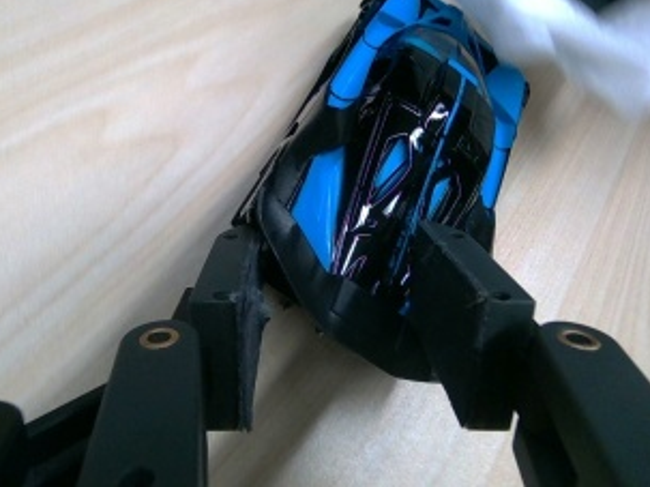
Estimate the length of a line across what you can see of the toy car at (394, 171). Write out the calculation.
Physical size: about 5.6 cm
Opposite edges: (298, 114), (492, 229)
Size in the image = sqrt((492 - 298)^2 + (229 - 114)^2) = 226 px
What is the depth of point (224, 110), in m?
0.159
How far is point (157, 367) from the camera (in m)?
0.061
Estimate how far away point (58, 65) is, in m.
0.149
